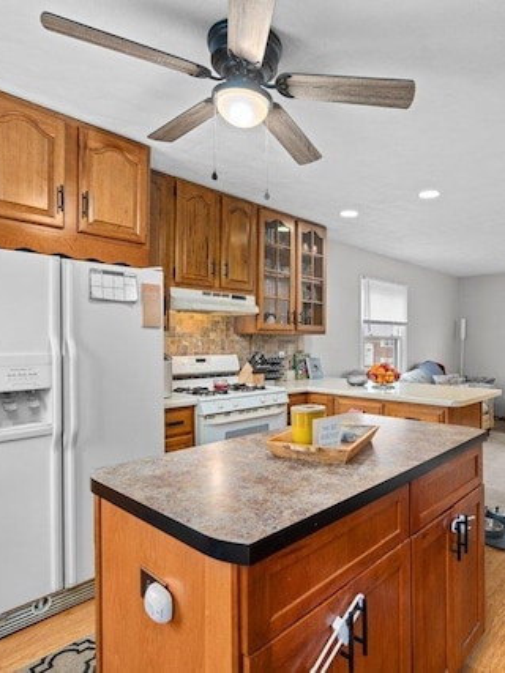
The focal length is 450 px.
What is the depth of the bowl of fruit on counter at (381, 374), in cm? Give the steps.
Endpoints: (366, 374), (400, 374)
Physical size ≈ 27.8 cm
Apparent size = 400 - 366 = 34 px
Depth = focal length * physical size / apparent size = 450 * 27.8 / 34 = 367.9 cm
